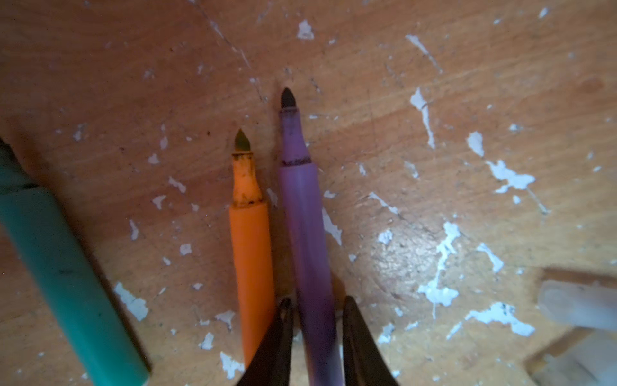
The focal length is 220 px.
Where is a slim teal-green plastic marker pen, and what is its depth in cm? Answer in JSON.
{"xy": [56, 268], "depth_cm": 8.8}
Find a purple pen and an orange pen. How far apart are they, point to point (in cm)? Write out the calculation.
Purple pen: at (313, 334), depth ~ 8.7 cm
Orange pen: at (249, 206), depth ~ 8.2 cm
Offset across the image ~ 5.4 cm
Depth offset = 8.7 - 8.2 = 0.5 cm
Total distance = sqrt(offset across the image**2 + depth offset**2) = sqrt(5.4**2 + 0.5**2) = 5.4 cm
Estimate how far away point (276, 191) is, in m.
0.093
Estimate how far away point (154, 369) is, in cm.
10.7
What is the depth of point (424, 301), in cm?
9.8
